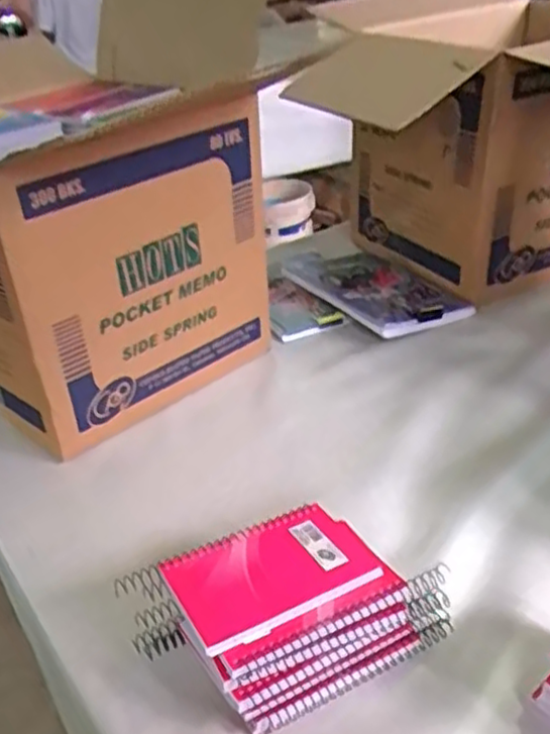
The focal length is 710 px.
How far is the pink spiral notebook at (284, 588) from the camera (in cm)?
48.0
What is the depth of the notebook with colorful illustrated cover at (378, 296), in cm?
93.5
